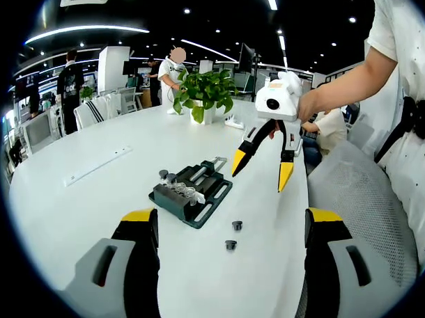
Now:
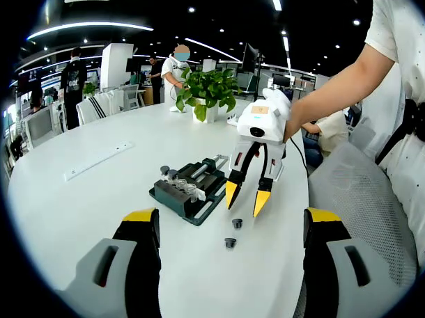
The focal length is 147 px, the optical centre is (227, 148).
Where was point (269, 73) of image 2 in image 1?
[266, 72]
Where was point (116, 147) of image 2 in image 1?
[114, 152]
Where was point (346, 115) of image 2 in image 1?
[344, 112]
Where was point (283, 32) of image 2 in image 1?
[279, 31]
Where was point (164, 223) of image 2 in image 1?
[163, 226]
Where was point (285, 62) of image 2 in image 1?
[281, 62]
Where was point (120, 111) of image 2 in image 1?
[118, 115]
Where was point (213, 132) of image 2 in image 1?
[211, 134]
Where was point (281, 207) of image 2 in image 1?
[280, 208]
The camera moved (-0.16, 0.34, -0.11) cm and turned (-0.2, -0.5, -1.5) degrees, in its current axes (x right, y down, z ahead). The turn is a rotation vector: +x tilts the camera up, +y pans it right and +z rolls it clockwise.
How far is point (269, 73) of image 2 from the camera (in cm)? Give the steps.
In image 1: (266, 72)
Lens distortion: too large to triangulate
Depth ≈ 464.0 cm
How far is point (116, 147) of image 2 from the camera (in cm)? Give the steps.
In image 1: (114, 152)
Lens distortion: too large to triangulate
Depth ≈ 42.7 cm
